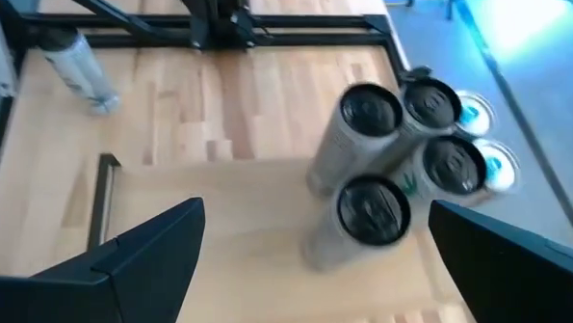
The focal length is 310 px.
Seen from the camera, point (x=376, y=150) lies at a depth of 26.0 cm.
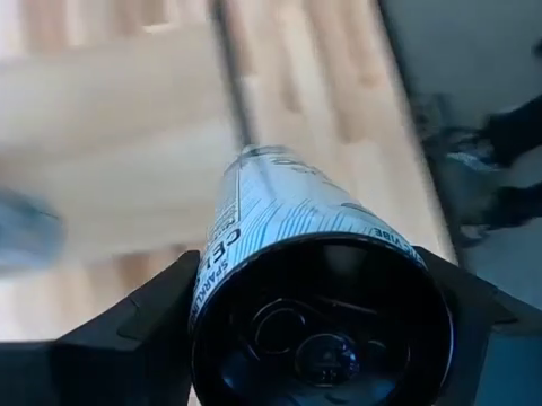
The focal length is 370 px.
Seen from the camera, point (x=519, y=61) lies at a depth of 150.9 cm.
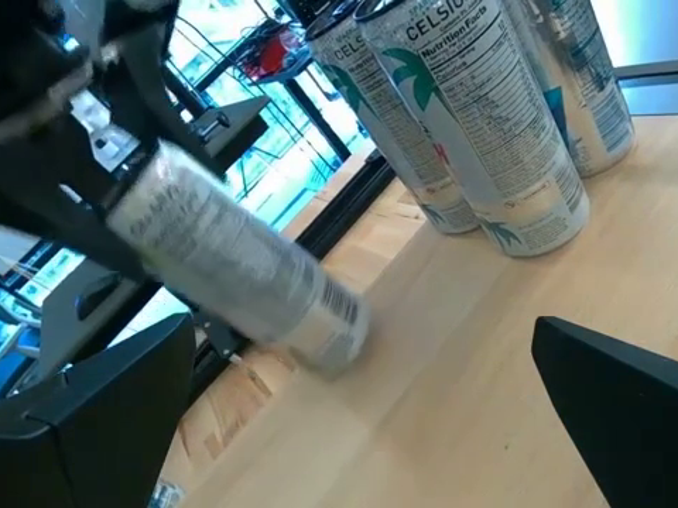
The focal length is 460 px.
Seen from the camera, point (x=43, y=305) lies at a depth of 132.5 cm.
